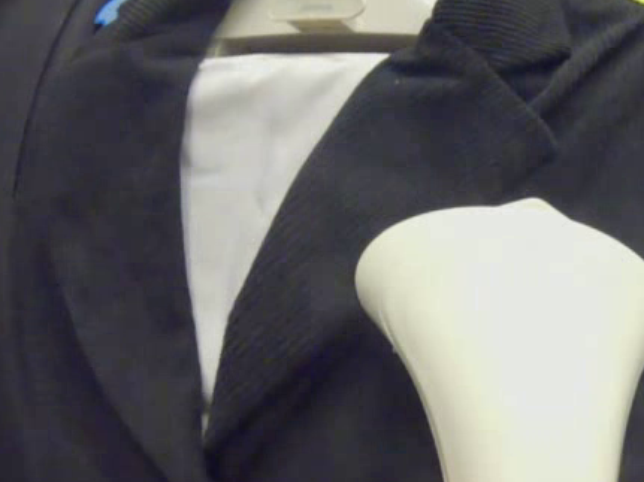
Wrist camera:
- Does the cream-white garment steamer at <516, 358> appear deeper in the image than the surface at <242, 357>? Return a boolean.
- False
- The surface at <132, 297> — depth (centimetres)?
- About 18.8 centimetres.
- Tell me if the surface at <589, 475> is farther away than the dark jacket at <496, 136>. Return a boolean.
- False
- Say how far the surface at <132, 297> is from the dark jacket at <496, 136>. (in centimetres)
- About 15.7 centimetres.
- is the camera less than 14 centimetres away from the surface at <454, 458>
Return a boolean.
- True
